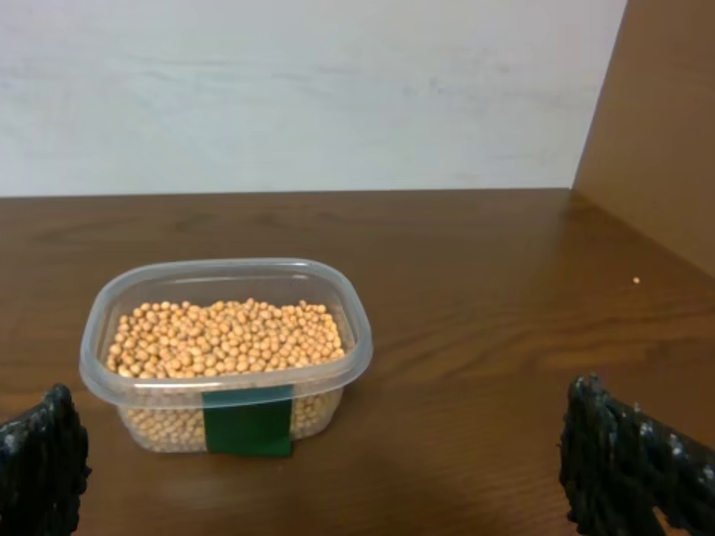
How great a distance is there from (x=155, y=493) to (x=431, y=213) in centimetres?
43.8

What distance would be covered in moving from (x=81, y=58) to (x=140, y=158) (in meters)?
0.118

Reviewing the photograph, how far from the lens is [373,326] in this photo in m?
0.394

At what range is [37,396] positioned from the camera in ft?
0.971

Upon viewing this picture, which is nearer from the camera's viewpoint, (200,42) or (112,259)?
(112,259)

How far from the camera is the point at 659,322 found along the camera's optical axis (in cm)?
44.2

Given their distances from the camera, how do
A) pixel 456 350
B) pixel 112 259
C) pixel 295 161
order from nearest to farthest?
1. pixel 456 350
2. pixel 112 259
3. pixel 295 161

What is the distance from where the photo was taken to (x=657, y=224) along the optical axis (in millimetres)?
597

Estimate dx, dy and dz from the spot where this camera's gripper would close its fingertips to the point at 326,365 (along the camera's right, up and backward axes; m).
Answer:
(-0.007, -0.015, -0.152)

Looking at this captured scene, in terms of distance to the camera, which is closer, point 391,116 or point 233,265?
point 233,265

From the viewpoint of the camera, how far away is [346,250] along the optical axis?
1.637ft

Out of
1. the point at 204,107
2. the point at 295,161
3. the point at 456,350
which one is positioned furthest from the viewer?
the point at 295,161

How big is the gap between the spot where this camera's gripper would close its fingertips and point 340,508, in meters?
0.187

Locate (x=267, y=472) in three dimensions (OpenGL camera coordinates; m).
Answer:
(-0.051, -0.116, -0.270)

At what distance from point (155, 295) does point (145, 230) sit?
0.227 metres

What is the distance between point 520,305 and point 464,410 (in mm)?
149

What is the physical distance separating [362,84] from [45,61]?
0.344m

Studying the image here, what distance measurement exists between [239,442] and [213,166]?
394 mm

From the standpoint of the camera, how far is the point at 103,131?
0.518 metres

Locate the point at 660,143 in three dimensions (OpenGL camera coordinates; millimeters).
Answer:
(349, 144, -588)

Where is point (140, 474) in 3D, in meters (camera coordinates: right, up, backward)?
(-0.121, -0.115, -0.259)

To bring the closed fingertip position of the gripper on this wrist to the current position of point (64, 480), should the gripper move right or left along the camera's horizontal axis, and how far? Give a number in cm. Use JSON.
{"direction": "left", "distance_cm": 4.4}

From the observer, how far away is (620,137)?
640 mm

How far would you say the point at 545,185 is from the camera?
0.716 meters

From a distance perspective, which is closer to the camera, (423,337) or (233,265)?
(233,265)

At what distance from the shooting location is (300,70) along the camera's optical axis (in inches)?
21.43

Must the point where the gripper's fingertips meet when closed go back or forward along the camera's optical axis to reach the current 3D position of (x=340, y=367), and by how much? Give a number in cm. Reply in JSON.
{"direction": "forward", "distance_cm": 15.2}
